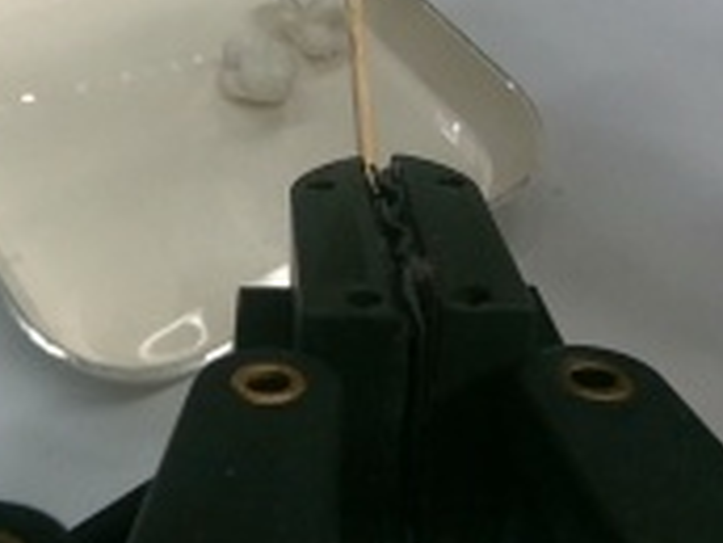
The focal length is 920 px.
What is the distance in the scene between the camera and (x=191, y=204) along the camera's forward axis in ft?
0.76

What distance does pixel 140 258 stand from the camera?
220 mm

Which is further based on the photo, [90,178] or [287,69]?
[287,69]

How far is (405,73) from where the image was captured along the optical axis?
0.909 ft

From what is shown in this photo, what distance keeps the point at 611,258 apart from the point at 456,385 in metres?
0.19

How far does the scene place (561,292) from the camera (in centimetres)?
24.6

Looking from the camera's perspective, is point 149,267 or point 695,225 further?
point 695,225

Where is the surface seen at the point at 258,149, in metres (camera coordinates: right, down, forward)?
(-0.029, -0.034, 0.248)

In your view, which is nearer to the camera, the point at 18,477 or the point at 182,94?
the point at 18,477

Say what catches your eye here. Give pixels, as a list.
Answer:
- thin wooden skewer (359, 18)

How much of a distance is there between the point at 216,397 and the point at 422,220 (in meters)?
0.03

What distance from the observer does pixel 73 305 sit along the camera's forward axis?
0.685 ft

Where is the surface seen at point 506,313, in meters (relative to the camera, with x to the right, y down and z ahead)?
(0.012, 0.003, 0.079)

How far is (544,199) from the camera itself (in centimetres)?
26.4

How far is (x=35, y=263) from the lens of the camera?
21.2 centimetres

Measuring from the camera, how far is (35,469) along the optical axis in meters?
0.19

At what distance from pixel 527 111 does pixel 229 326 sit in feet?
0.34

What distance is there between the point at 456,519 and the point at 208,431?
0.03 metres
